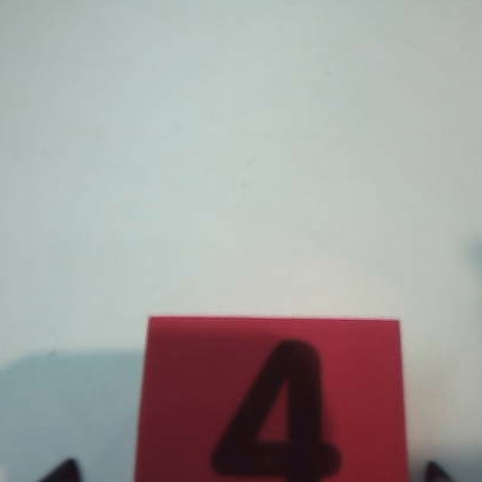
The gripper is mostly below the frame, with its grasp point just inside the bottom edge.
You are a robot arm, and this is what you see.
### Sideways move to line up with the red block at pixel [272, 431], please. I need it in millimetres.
4 millimeters right.

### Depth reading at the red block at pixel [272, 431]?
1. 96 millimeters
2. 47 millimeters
1

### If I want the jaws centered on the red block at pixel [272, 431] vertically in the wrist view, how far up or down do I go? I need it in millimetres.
7 millimeters up.

